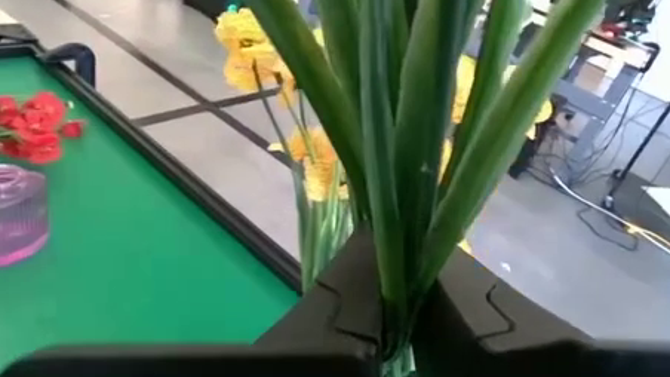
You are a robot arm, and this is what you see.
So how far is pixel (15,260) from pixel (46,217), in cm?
4.4
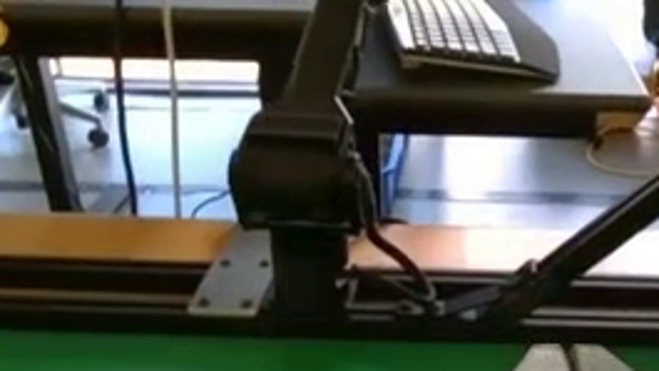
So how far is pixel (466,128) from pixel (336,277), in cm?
39.5
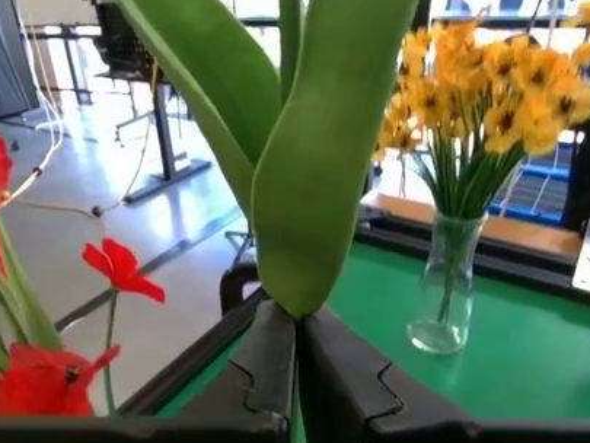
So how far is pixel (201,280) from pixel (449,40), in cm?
202.1
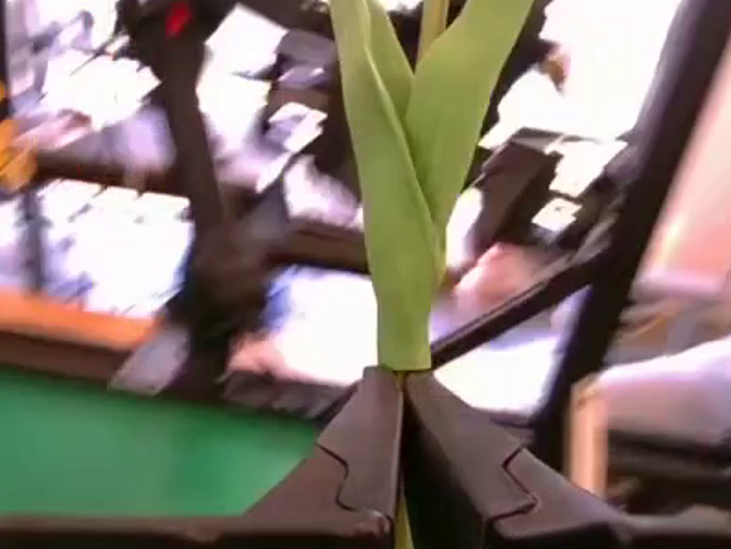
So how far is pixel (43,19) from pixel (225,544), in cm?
104.8
